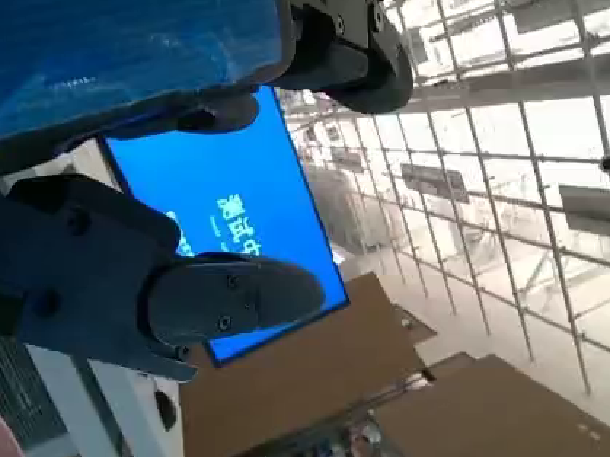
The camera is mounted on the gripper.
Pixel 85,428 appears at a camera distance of 99 cm.
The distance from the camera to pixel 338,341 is 280 cm.
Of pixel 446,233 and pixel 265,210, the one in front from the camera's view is pixel 265,210.
